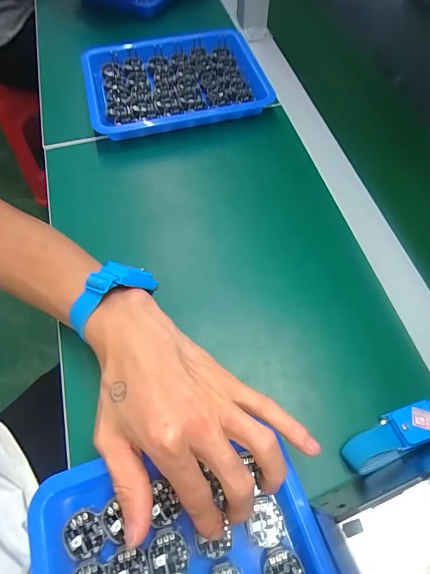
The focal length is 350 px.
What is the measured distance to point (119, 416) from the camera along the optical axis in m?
0.215

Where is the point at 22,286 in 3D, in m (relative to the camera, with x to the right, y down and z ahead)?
(-0.155, -0.001, 0.284)

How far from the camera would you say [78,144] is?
0.426m

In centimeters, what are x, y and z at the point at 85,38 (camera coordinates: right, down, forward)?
(-21.2, -40.8, 57.7)

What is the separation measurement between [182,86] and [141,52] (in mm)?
108

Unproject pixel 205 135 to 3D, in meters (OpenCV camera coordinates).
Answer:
(-0.012, -0.183, 0.425)

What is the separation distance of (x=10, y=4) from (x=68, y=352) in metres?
1.042

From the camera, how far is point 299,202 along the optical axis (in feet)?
1.270

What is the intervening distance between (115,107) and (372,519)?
467 millimetres

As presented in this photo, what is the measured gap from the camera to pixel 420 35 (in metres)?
1.111

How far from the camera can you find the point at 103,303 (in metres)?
0.251

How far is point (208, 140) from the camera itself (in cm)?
42.3

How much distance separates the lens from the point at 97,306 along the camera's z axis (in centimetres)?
25.1

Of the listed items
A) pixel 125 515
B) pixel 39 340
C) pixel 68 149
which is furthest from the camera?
pixel 39 340

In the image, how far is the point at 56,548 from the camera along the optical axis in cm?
22.6

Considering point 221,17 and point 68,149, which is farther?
point 221,17

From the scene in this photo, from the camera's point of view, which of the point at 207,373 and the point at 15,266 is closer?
the point at 207,373

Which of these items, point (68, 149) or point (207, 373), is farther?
point (68, 149)

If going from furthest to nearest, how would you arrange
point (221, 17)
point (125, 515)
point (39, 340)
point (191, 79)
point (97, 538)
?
1. point (39, 340)
2. point (221, 17)
3. point (191, 79)
4. point (97, 538)
5. point (125, 515)

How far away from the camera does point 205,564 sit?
0.736 feet

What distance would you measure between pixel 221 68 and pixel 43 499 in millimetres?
505

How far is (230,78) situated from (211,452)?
1.465ft

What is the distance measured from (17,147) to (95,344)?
4.350 feet
